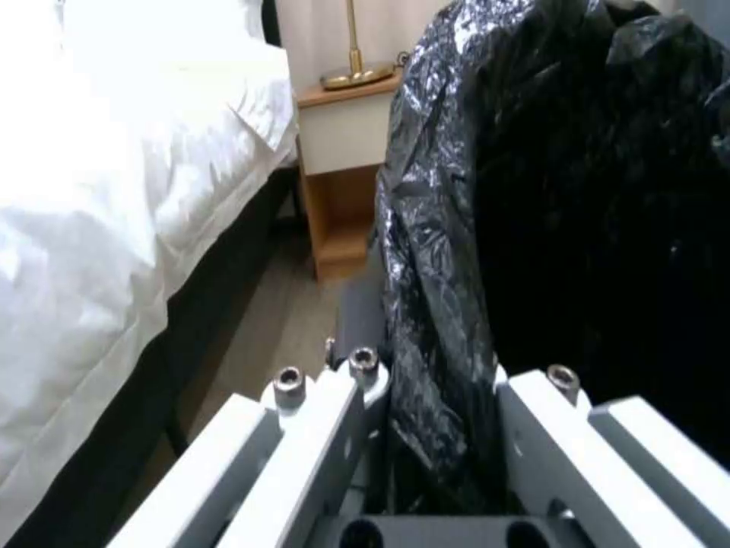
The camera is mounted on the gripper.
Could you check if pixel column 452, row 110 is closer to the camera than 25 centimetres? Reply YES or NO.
YES
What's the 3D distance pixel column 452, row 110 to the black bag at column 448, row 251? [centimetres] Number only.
3.2
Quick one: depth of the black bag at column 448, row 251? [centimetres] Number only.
9.7
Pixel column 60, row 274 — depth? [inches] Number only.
14.0
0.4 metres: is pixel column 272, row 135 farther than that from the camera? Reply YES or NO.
YES
